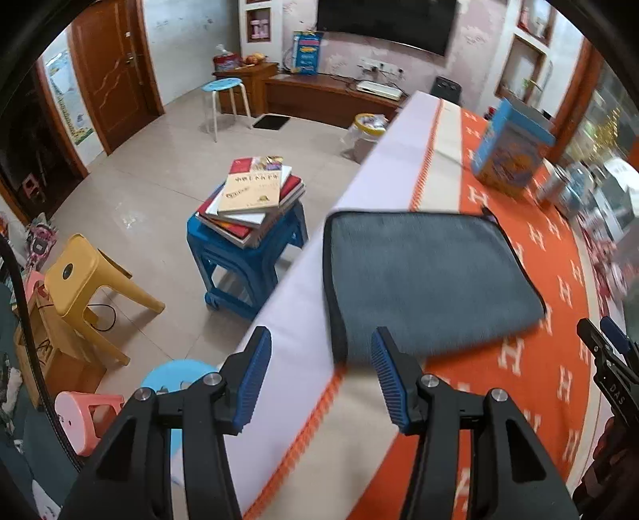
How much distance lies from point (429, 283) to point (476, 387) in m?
0.130

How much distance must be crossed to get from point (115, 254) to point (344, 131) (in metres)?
1.930

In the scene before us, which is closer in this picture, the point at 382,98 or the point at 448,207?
the point at 448,207

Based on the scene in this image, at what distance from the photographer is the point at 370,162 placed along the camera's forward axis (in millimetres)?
378

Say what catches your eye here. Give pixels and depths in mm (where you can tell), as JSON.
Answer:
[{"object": "grey towel", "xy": [427, 276], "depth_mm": 254}, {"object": "yellow stool", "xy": [80, 276]}, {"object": "orange H-patterned tablecloth", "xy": [559, 384]}]

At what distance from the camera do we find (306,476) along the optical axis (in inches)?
6.32

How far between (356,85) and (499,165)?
1807 millimetres

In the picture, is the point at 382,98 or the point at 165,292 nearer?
the point at 165,292

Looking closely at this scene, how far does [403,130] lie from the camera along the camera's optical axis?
0.458 metres

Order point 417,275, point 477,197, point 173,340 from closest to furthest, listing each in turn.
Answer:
1. point 417,275
2. point 477,197
3. point 173,340

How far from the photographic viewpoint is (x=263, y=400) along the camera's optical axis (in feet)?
0.644

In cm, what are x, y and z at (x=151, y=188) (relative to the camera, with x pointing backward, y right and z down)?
(-141.1, -120.6, -59.4)

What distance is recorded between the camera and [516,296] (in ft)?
0.790

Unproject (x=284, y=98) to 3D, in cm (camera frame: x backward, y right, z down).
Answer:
(-178.2, -29.7, -152.6)

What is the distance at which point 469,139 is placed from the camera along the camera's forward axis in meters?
0.489

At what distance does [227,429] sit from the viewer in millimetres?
62

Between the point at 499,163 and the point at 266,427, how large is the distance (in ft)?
1.766

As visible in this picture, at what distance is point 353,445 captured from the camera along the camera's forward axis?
178 mm
